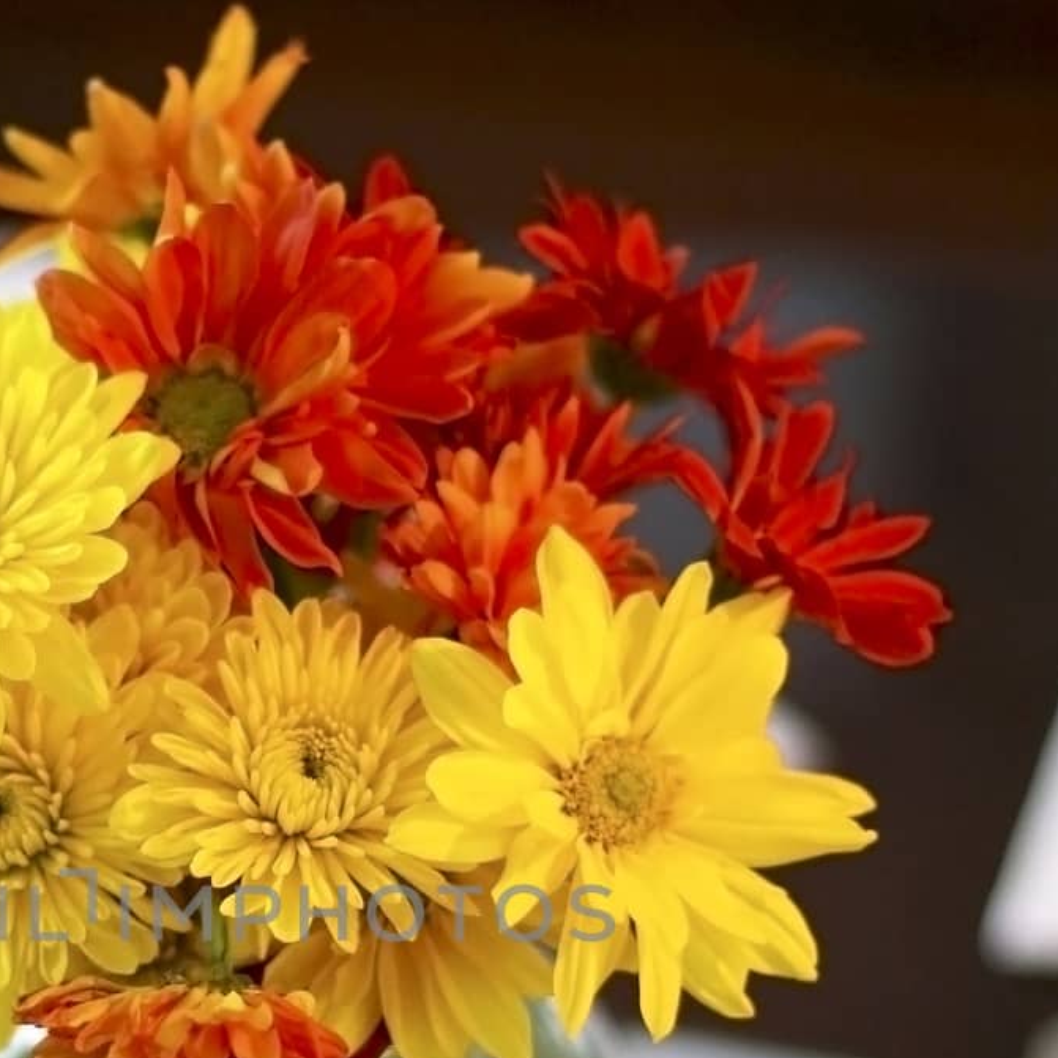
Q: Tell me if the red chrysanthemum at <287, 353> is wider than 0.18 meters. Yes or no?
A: no
